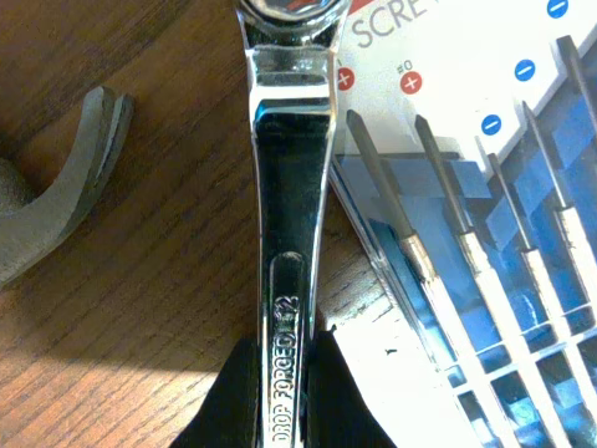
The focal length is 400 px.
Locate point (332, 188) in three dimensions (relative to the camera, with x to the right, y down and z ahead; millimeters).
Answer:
(7, -8, 88)

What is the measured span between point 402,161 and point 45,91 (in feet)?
0.249

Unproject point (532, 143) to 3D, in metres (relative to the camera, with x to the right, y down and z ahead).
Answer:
(0.048, -0.017, 0.089)

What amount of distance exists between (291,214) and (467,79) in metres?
0.046

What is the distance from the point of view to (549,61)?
84 millimetres

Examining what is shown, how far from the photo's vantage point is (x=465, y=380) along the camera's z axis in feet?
0.334

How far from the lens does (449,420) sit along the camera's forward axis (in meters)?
0.106

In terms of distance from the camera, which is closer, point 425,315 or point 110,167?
point 110,167

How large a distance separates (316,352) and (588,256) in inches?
2.53

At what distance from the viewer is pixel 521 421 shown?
0.345 ft

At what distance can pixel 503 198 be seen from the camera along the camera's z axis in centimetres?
9.2

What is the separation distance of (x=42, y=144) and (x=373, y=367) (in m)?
0.092

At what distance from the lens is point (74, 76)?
0.254 feet

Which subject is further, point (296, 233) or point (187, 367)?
point (187, 367)

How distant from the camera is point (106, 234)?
0.087 metres

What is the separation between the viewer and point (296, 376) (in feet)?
0.272

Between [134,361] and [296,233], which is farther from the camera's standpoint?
[134,361]

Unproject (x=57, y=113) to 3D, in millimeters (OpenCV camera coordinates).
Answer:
(-50, -23, 79)

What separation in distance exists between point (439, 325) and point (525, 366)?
23 millimetres

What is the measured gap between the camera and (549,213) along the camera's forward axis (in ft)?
0.304

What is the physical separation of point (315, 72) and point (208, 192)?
36mm
